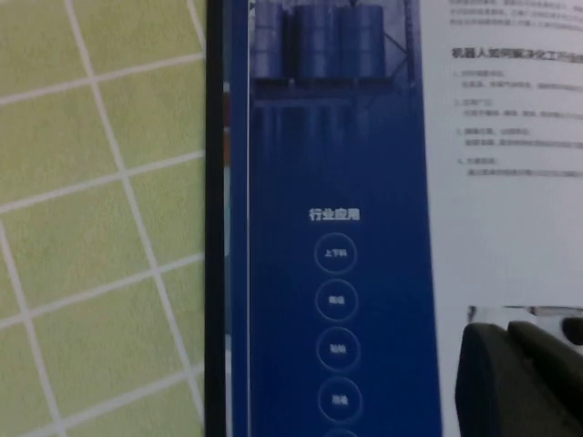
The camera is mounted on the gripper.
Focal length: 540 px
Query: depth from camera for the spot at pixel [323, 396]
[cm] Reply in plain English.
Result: Around 22.8 centimetres.
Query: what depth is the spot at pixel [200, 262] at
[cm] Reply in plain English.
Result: Its depth is about 23.4 centimetres.
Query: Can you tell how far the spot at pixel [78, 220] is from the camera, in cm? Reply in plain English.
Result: It's about 22.8 centimetres away.
